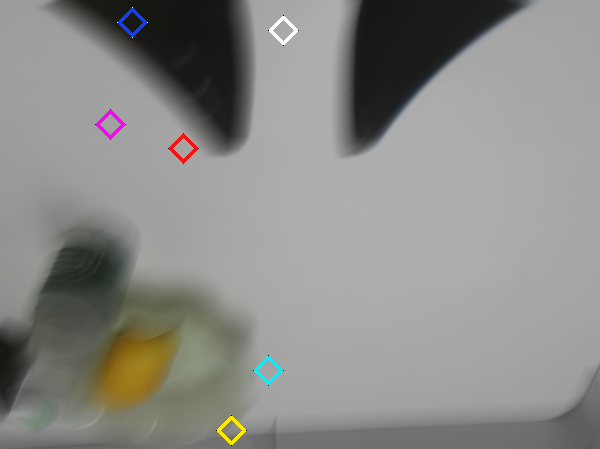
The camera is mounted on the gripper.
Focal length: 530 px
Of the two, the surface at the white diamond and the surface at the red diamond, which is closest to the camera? surface at the white diamond
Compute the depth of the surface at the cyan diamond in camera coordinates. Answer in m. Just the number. 0.608
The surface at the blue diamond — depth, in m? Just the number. 0.073
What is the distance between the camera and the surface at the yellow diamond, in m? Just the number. 0.702
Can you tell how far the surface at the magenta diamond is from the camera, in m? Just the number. 0.403
